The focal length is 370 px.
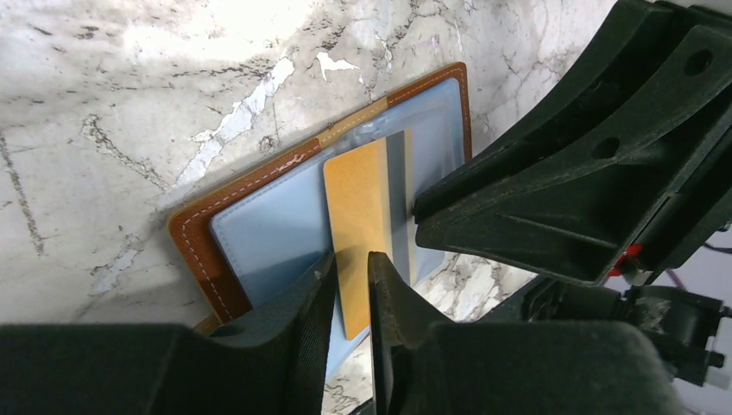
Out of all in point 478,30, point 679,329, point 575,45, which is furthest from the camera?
point 679,329

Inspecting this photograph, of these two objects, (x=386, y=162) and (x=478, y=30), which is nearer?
(x=386, y=162)

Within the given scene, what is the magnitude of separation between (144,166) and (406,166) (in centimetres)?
10.7

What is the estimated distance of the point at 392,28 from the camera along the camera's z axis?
0.515 feet

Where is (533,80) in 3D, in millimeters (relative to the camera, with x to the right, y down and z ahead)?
(120, -96, 271)

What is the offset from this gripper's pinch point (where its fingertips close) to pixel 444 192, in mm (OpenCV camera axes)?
(42, -28, 24)

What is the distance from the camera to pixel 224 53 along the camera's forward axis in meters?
0.11

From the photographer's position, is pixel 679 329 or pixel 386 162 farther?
pixel 679 329

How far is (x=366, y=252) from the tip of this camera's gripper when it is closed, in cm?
1.8

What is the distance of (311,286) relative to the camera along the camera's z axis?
0.341 feet

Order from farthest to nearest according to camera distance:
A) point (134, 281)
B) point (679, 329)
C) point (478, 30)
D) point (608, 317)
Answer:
1. point (608, 317)
2. point (679, 329)
3. point (478, 30)
4. point (134, 281)

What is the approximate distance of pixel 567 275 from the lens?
16.3cm

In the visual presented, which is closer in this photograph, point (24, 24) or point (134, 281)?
point (24, 24)

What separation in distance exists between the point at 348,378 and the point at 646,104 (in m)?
0.17

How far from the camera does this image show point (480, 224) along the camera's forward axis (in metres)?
0.16

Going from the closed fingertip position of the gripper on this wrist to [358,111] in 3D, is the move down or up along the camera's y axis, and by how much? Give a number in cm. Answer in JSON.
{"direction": "up", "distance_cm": 6.0}

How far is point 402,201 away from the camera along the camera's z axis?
0.18 m

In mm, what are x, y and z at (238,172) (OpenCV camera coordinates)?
(-43, -13, 123)

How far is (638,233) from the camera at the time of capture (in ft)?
0.48

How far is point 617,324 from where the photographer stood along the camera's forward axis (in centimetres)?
3.5

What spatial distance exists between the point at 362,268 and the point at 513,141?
0.281ft

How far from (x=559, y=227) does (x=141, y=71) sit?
155mm

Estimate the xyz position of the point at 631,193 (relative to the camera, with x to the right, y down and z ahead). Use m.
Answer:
(0.100, -0.007, 0.141)

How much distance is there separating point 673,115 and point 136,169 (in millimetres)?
159

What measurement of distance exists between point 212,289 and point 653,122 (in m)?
0.15

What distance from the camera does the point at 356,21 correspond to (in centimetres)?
14.3

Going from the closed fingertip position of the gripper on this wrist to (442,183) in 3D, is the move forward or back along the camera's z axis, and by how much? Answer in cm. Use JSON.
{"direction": "forward", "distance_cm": 2.5}
